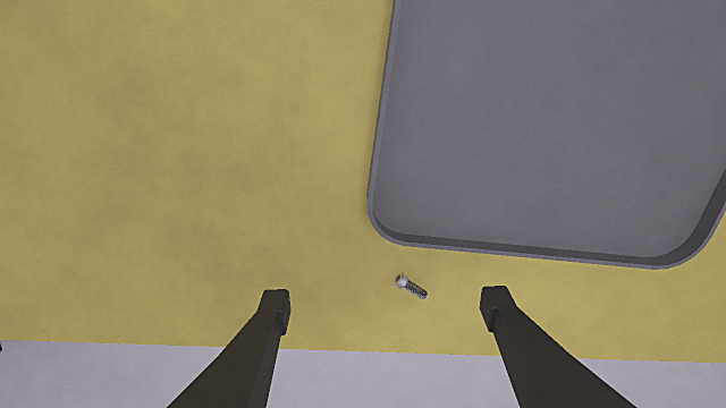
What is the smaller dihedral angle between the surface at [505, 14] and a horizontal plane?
0 deg

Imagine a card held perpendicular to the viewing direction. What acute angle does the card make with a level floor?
24 deg

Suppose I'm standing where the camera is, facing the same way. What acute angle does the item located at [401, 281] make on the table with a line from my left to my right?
37 deg

